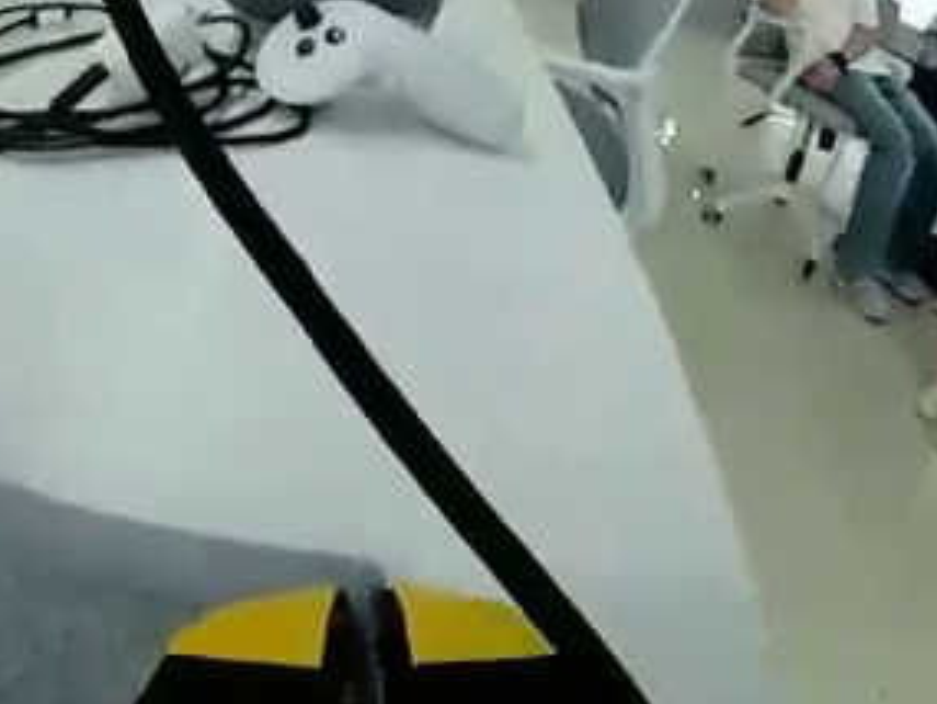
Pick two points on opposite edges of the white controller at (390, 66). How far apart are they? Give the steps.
Physical size ≈ 12.5 cm
Endpoints: (267, 40), (512, 93)
Size in the image = √((512 − 267)² + (93 − 40)²) = 251 px
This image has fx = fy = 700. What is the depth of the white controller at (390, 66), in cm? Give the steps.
Distance = focal length × physical size ÷ size in the image = 700 × 12.5 ÷ 251 = 34.9 cm
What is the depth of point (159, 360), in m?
0.19
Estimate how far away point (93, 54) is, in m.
0.39
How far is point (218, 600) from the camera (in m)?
0.13
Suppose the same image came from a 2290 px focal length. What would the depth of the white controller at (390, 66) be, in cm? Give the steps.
Distance = focal length × physical size ÷ size in the image = 2290 × 12.5 ÷ 251 = 114.0 cm
